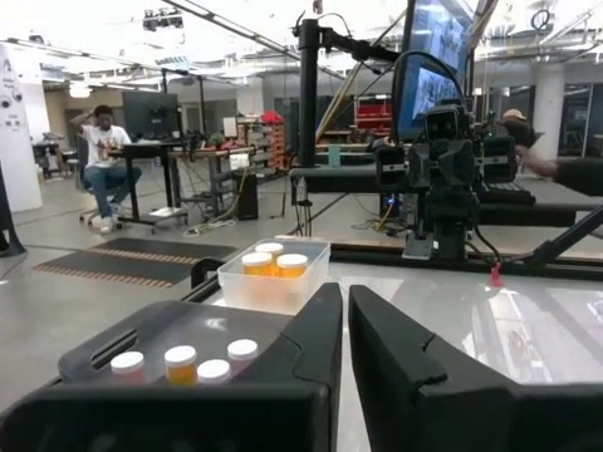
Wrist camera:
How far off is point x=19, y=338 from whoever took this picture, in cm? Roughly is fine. approx. 212 centimeters
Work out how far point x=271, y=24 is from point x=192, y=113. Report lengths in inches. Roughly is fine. approx. 53 inches
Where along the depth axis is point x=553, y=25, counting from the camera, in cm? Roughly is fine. approx. 383 centimeters
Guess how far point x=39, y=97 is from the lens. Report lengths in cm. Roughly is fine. approx. 464 centimeters
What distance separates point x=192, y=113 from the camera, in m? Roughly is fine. approx. 4.75 meters
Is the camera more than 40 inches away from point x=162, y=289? yep
